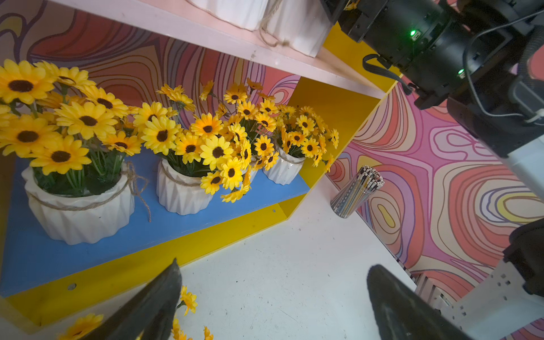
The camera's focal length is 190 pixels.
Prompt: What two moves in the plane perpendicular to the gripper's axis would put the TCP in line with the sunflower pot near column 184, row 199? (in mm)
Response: Left 131 mm / down 78 mm

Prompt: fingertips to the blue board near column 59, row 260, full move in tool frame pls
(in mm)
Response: Left 240 mm / down 96 mm / forward 84 mm

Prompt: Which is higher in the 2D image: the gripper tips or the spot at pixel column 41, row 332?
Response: The gripper tips

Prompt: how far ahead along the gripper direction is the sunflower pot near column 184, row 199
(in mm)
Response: Roughly 169 mm

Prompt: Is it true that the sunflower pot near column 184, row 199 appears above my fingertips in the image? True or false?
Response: True

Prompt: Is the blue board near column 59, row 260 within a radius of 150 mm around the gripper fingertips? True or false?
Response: False

